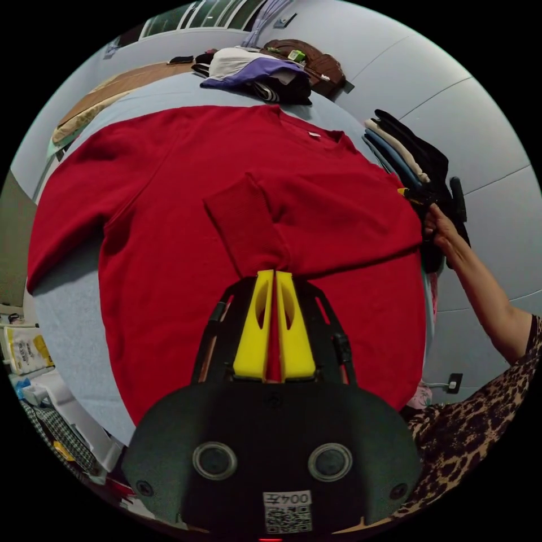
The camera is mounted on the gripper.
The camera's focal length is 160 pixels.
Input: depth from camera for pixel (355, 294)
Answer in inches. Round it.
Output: The camera is separated from pixel (355, 294) by 8 inches.
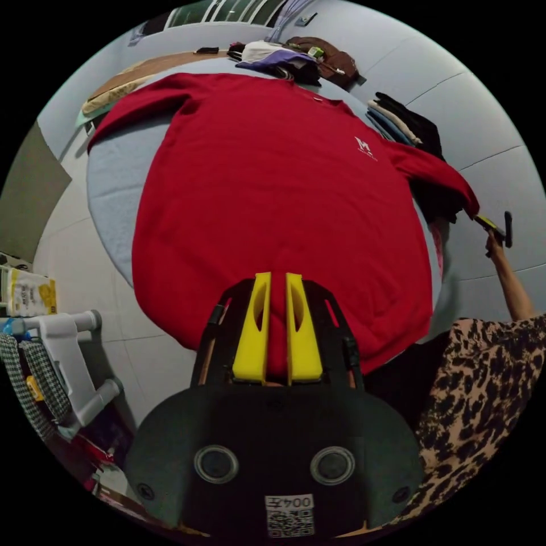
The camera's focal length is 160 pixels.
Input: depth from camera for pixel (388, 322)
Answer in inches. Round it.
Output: The camera is separated from pixel (388, 322) by 9 inches.
